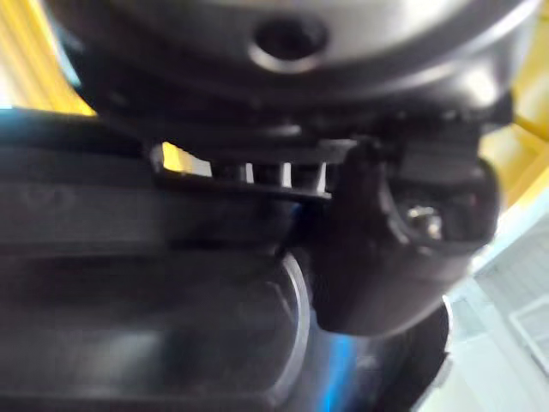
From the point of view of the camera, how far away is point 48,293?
7.2 centimetres

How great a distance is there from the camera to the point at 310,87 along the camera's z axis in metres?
0.05

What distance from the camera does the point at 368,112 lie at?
0.05m

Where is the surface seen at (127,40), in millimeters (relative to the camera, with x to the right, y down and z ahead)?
(-27, -31, 44)

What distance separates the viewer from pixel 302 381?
117 mm

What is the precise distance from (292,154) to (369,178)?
0.071ft

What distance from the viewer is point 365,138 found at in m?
0.06

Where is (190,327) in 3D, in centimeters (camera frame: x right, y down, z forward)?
(-3.3, 3.7, 8.9)

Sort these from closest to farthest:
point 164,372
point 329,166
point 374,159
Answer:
point 374,159 → point 164,372 → point 329,166

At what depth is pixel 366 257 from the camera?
0.218ft

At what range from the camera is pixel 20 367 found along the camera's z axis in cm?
6.5

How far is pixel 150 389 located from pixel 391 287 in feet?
0.25

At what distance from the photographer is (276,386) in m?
0.10

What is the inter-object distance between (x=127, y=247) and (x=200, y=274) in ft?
0.08

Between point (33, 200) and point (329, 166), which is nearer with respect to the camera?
point (33, 200)

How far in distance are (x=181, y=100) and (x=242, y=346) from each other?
0.08 m

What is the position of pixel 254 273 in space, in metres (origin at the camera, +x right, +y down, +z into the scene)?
(-0.013, 0.021, 0.102)

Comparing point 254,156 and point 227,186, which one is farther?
point 227,186

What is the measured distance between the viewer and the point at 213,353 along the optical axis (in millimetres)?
91

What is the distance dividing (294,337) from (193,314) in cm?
4.3

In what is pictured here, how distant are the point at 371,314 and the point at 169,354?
66 mm

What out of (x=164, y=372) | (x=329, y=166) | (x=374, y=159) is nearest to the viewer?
(x=374, y=159)

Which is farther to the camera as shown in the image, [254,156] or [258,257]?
[258,257]
